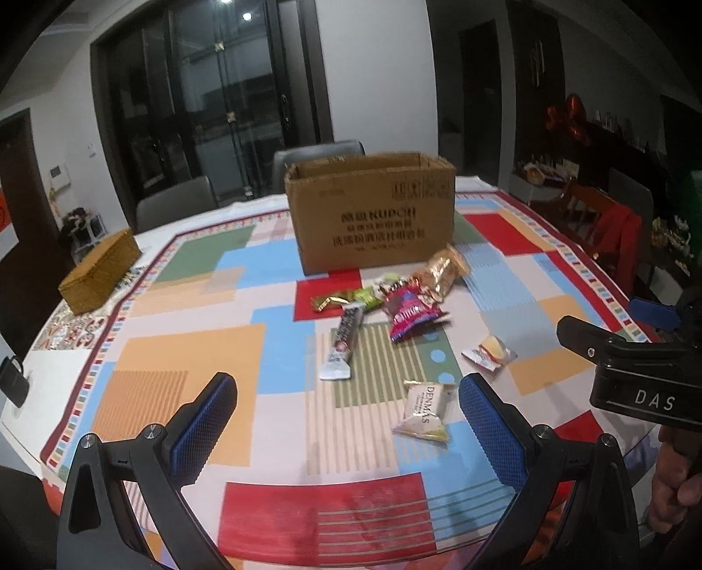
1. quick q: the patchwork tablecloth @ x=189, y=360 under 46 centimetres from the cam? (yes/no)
Yes.
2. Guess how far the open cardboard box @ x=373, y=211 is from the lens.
34.9 centimetres.
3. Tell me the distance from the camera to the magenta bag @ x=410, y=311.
29.4 centimetres.
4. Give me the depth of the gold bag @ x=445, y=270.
34.1 centimetres.
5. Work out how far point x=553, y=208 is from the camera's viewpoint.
70.1 centimetres.
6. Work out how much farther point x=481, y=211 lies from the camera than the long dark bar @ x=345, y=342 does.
27.4 centimetres.
